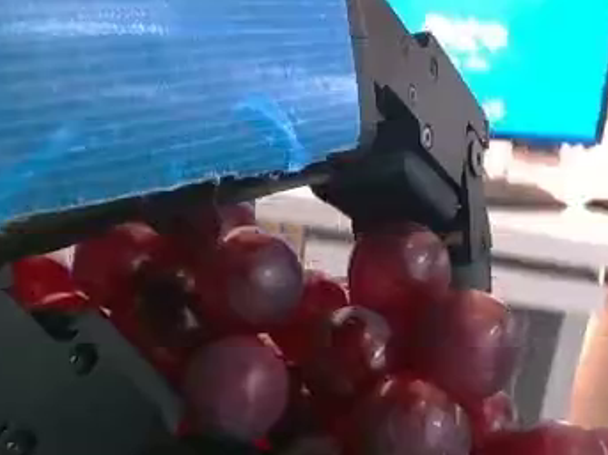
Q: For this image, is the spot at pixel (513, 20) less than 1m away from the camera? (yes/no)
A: No.
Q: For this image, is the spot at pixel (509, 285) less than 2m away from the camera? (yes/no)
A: Yes.
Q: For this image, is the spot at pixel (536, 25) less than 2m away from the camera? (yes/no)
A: Yes.
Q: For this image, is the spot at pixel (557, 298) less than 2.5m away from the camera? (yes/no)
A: Yes.
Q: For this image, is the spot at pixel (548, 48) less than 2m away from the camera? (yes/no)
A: Yes.
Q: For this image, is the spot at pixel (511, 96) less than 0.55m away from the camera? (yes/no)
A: No.
